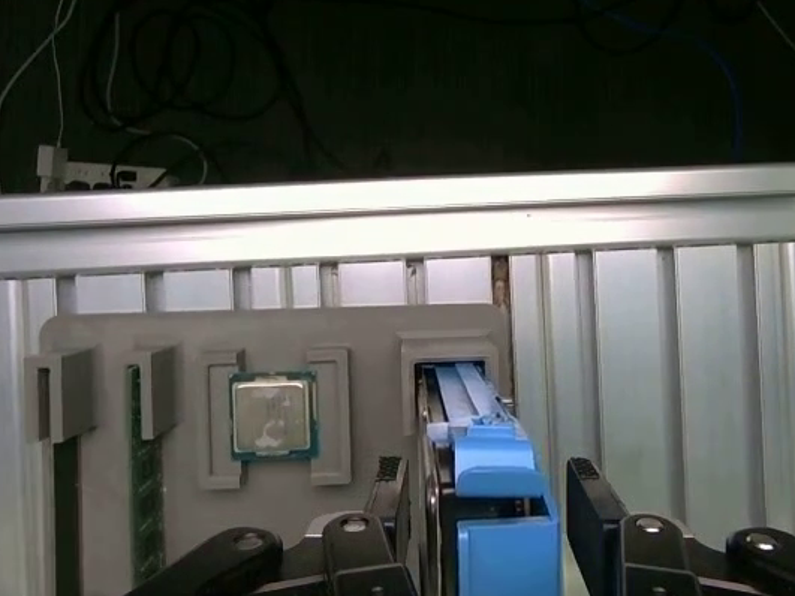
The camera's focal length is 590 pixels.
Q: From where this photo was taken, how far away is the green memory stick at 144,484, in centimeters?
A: 24.4 cm
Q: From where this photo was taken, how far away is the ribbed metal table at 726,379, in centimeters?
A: 28.3 cm
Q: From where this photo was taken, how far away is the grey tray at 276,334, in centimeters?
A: 26.3 cm
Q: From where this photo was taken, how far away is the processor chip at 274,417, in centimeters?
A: 25.1 cm
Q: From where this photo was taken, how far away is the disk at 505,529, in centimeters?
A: 11.8 cm
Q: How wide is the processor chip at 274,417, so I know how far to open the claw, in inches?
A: 1.4 in
